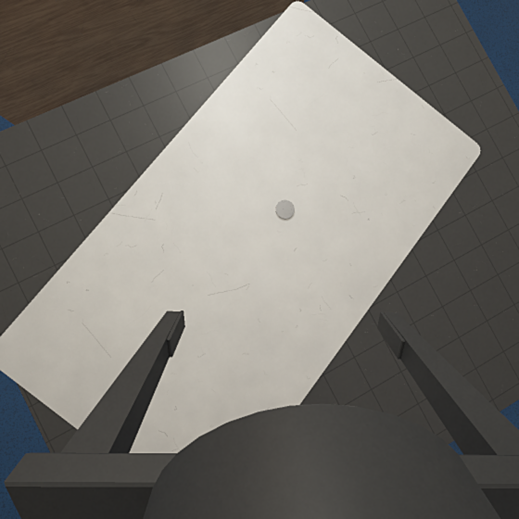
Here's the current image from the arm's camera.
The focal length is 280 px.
- sideways alignment to the coin: right by 25 millimeters
- finger-to-pixel <472, 322> gap: 388 millimeters
- nearer to end effector pixel <237, 198> vs pixel <295, 88>: pixel <237, 198>
- the coin ahead of fingertips along the approach axis: 269 millimeters
